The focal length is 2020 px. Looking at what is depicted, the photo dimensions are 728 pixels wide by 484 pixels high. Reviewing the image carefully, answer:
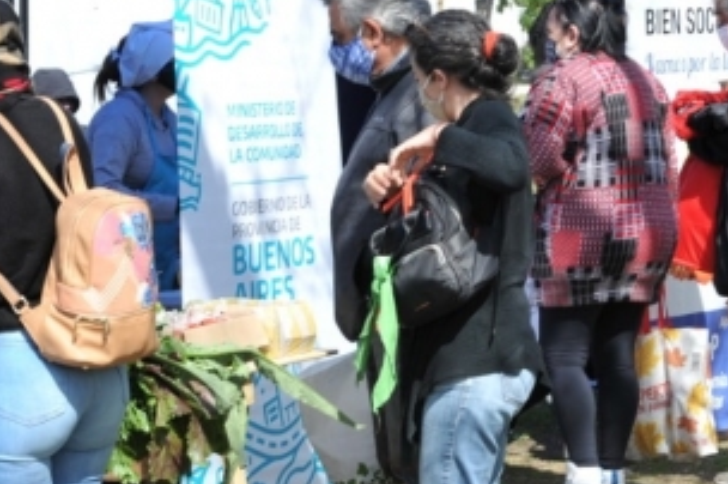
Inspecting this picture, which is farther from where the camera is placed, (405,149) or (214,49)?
(214,49)

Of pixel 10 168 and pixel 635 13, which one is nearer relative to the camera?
pixel 10 168

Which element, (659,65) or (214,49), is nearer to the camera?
(214,49)

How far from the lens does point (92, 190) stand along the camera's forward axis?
4045 mm

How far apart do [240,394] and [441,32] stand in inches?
38.5

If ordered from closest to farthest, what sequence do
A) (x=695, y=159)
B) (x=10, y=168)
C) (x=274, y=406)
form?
(x=10, y=168), (x=274, y=406), (x=695, y=159)

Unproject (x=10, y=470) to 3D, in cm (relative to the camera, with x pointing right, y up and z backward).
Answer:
(-68, -44, -396)

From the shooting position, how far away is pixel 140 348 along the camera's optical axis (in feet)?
13.1

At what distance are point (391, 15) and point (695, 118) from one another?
2.36 meters

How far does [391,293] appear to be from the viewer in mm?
4481

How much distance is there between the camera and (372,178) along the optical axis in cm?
461

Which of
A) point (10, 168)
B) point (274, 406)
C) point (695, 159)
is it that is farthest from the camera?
point (695, 159)

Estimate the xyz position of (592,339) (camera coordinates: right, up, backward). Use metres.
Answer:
(0.76, -0.32, -6.73)

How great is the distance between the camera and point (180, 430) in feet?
15.9

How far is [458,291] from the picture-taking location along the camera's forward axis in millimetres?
4419

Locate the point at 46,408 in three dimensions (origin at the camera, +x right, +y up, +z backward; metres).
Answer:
(-0.61, -0.32, -3.95)

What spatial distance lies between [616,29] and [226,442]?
8.44ft

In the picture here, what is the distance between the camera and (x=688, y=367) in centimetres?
798

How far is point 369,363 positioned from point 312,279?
1957 millimetres

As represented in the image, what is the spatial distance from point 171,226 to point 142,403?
10.6 ft

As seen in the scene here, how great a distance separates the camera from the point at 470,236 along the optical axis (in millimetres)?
4503

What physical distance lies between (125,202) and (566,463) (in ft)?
11.9

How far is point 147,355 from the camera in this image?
4.36 metres
